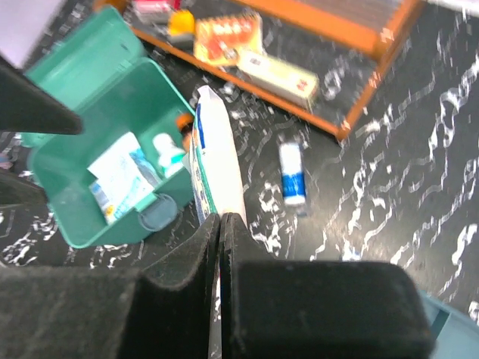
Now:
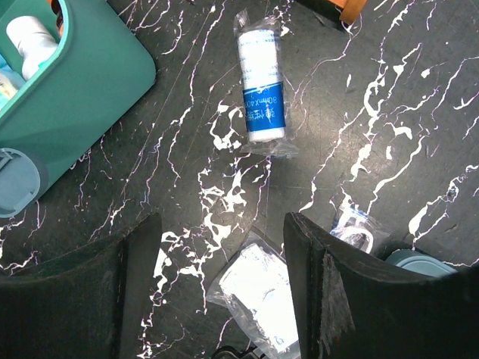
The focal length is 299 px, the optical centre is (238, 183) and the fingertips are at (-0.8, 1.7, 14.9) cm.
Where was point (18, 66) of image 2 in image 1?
[154, 158]
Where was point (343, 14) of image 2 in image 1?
[336, 137]
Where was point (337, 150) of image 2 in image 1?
[339, 212]
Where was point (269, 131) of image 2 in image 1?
[296, 198]
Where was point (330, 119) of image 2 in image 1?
[334, 194]
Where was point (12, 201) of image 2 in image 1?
[156, 222]
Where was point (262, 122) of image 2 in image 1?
[292, 193]
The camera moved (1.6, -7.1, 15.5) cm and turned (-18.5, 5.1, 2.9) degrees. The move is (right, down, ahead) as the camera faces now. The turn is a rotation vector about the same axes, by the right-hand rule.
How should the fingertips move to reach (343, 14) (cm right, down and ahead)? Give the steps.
In image 1: (336, 137)
Lens distortion: small
Without the rotation = (336, 137) rotated by (18.5, -5.1, -2.9) degrees = (311, 27)
Parallax in x = 311 - 343 = -32 px
Pixels from centre = 311 - 238 = 73 px
Depth = (focal length * move right - pixels from centre * move ahead) / parallax = (299 * 1.6 - 73 * 15.5) / (-32) = (478.4 - 1131.5) / (-32) = -653.1 / (-32) = 20.4 cm
Right of the camera: about 7.3 cm
Down from the camera: about -11.7 cm
Offset = (right, down, depth) - fingertips = (7.3, -11.7, 20.4) - (-0.8, 1.7, 14.9) = (8.1, -13.4, 5.5) cm
Between the fingers? no
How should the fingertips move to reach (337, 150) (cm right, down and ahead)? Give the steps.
In image 1: (339, 212)
Lens distortion: small
Without the rotation = (339, 212) rotated by (18.5, -5.1, -2.9) degrees = (311, 110)
Parallax in y = 110 - 150 = -40 px
Pixels from centre = 110 - 183 = -73 px
Depth = (focal length * move down - pixels from centre * move ahead) / parallax = (299 * (-7.1) - (-73) * 15.5) / (-40) = (-2122.9 - (-1131.5)) / (-40) = -991.4 / (-40) = 24.8 cm
Right of the camera = (x - centre x) * depth / focal length = (337 - 238) * 24.8 / 299 = 8.2 cm
Down from the camera = (y - centre y) * depth / focal length = (150 - 183) * 24.8 / 299 = -2.7 cm
Offset = (right, down, depth) - fingertips = (8.2, -2.7, 24.8) - (-0.8, 1.7, 14.9) = (9.0, -4.4, 9.9) cm
Between the fingers? no
